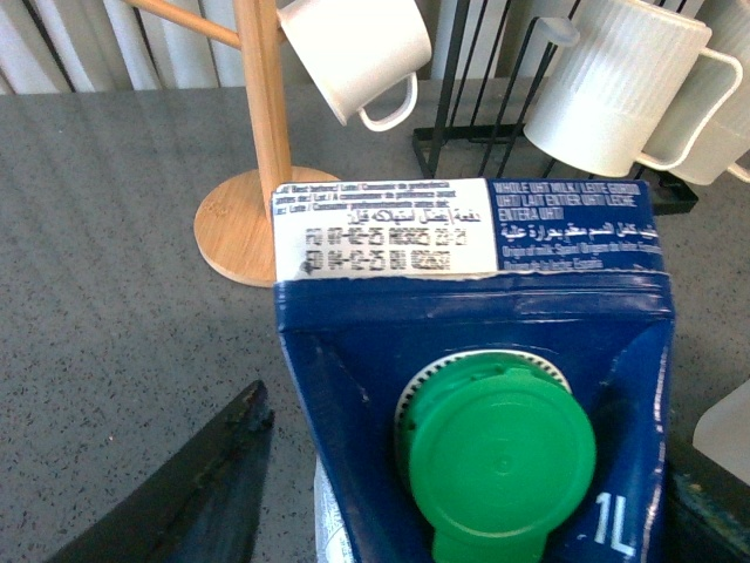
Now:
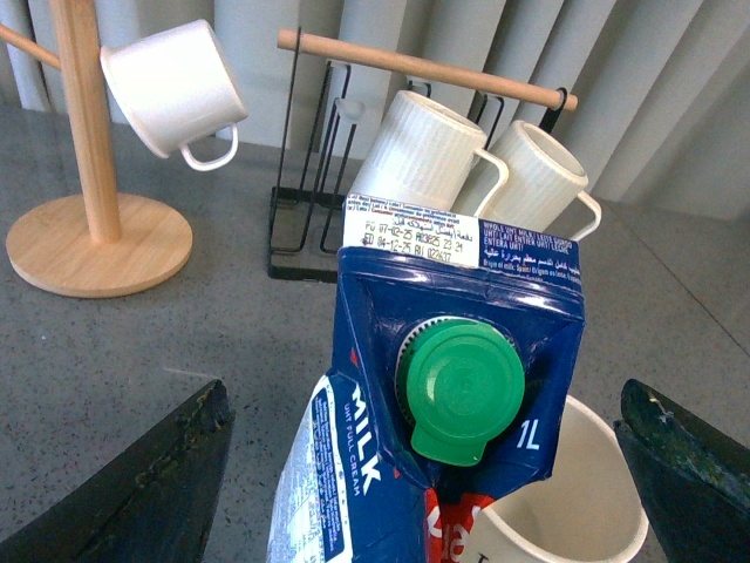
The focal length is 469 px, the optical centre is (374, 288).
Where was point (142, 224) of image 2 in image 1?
hidden
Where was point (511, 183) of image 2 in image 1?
[743, 83]
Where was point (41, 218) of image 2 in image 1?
[215, 209]
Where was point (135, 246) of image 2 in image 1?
hidden
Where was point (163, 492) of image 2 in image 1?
on the gripper
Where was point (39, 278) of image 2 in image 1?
[242, 274]
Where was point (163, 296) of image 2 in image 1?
hidden
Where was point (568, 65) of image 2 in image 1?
out of view
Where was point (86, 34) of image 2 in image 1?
[267, 1]
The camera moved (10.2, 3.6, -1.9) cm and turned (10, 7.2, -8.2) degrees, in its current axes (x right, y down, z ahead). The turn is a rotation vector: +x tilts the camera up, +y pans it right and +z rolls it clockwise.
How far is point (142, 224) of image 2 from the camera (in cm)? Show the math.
Match in image 1: hidden, so can't triangulate
Depth by eye ≈ 38.9 cm
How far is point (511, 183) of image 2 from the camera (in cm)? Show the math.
Match in image 1: (743, 83)
Lens distortion: small
Without the rotation = (743, 83) rotated by (-10, -7.2, 8.2) degrees = (658, 230)
Disparity in x = 658 - 511 = 147 px
Pixels from centre = 658 - 374 = 284 px
Depth = (focal length · move right - pixels from centre · move ahead) / disparity = (469 · 10.2 - 284 · (-1.9)) / 147 = (4783.8 - (-539.6)) / 147 = 5323.4 / 147 = 36.2 cm
